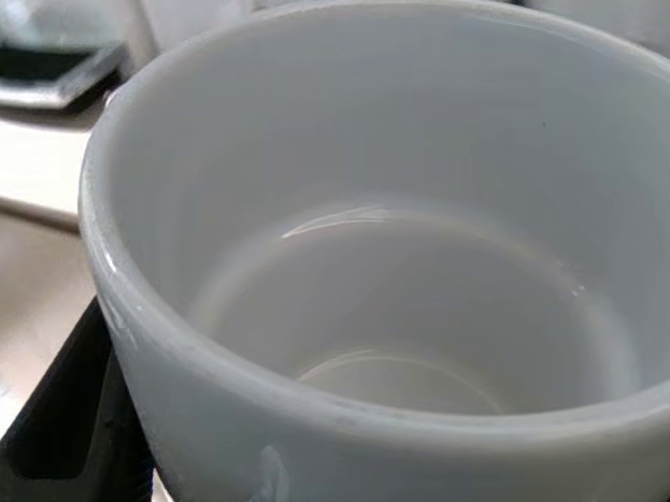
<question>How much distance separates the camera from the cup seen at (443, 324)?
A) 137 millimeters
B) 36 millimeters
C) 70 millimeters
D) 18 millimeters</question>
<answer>A)</answer>
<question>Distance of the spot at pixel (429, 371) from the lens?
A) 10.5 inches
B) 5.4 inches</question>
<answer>B)</answer>
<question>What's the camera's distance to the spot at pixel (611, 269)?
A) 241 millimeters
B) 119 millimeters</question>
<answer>B)</answer>
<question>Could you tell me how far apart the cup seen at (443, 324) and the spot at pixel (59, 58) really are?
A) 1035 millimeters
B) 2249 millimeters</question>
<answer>A)</answer>
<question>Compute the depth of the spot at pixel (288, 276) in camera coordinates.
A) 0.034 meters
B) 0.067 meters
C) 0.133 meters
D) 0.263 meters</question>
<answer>C)</answer>
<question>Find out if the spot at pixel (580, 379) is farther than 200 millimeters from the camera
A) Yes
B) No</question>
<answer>B)</answer>
